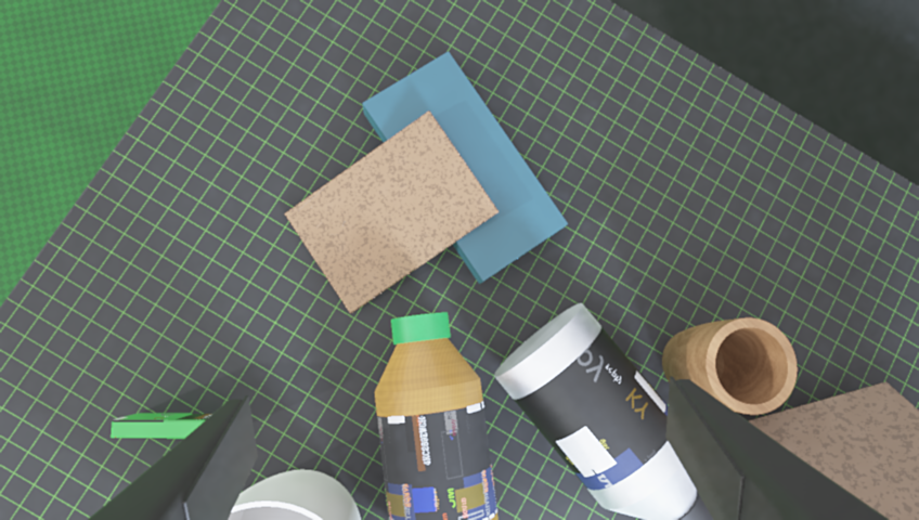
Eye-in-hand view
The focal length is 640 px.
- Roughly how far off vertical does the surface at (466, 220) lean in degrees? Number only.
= 76
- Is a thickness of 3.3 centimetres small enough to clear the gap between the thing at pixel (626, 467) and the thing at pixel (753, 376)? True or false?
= False.
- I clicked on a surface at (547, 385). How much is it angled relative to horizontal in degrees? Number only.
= 30
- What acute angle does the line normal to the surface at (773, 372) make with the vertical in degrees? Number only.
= 89
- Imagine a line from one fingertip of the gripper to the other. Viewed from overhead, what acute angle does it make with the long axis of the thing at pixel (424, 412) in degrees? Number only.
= 85
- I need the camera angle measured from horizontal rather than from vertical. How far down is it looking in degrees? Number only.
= 81
